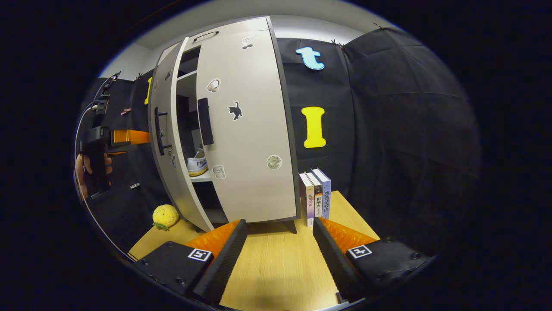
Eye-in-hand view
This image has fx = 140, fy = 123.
(1) Which is at less depth: the point at (364,148) or the point at (229,212)?
Solution: The point at (229,212)
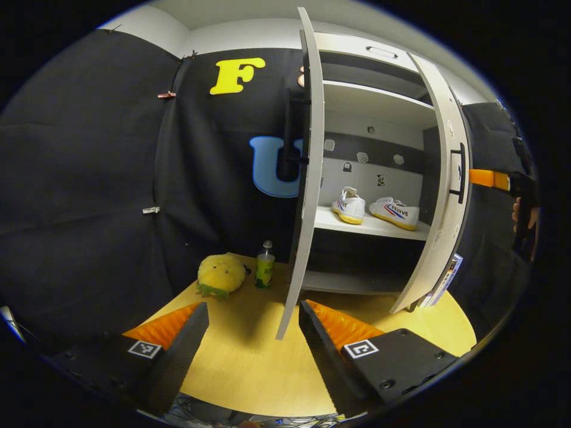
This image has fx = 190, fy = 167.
(2) Which is at less depth: the point at (258,306) or the point at (382,260)?
Solution: The point at (258,306)
